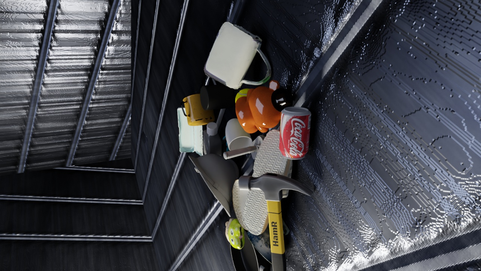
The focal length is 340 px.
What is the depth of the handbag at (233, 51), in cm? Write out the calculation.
Edges: (211, 49), (271, 73)
Actual size parallel to the image plane ≈ 17.0 cm
Size in the image = √((271 - 211)² + (73 - 49)²) = 65 px
Depth = focal length × actual size / size in the image = 340 × 17.0 / 65 = 88.9 cm
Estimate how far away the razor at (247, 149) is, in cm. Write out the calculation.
Edges: (223, 156), (264, 137)
Actual size parallel to the image plane ≈ 12.3 cm
Size in the image = √((264 - 223)² + (156 - 137)²) = 45 px
Depth = focal length × actual size / size in the image = 340 × 12.3 / 45 = 92.9 cm
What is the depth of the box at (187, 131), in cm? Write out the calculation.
Edges: (181, 107), (183, 152)
Actual size parallel to the image plane ≈ 18.8 cm
Size in the image = √((183 - 181)² + (152 - 107)²) = 45 px
Depth = focal length × actual size / size in the image = 340 × 18.8 / 45 = 142.0 cm
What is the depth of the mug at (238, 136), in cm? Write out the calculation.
Edges: (233, 118), (240, 148)
Actual size parallel to the image plane ≈ 9.3 cm
Size in the image = √((240 - 233)² + (148 - 118)²) = 31 px
Depth = focal length × actual size / size in the image = 340 × 9.3 / 31 = 102.0 cm
